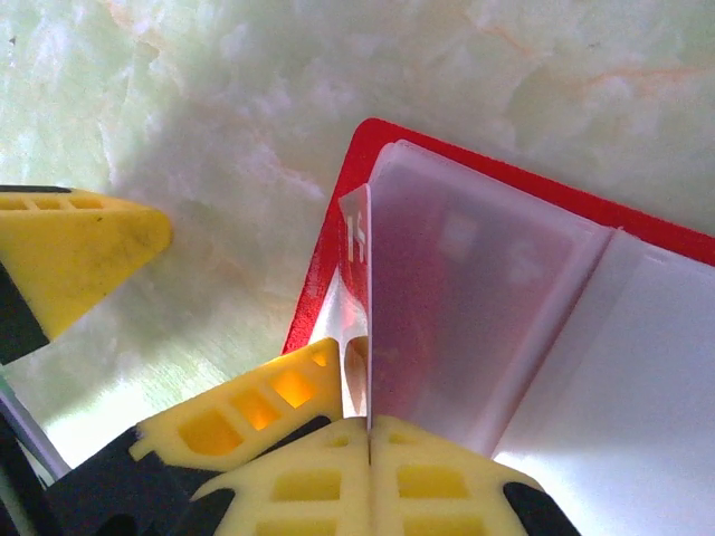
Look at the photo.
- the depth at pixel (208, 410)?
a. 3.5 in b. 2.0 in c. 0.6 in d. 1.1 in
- a
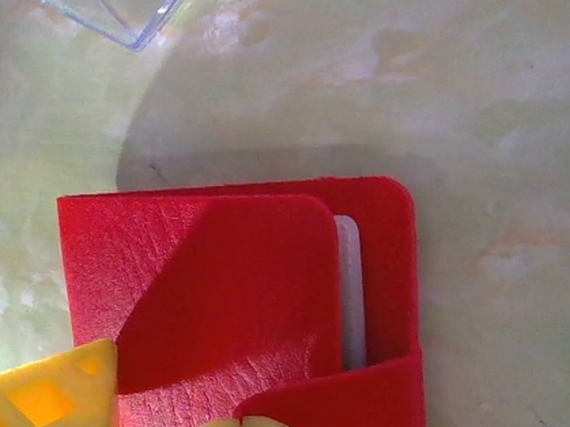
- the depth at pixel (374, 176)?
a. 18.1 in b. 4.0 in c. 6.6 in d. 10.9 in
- b
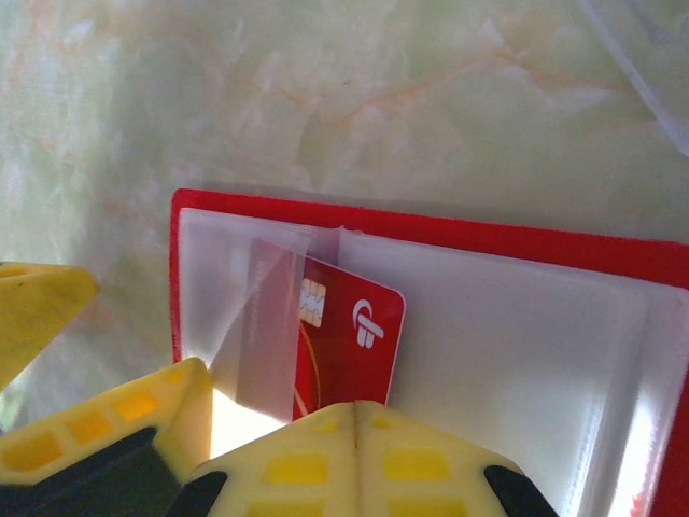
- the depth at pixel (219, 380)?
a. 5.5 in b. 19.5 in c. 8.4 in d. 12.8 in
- a
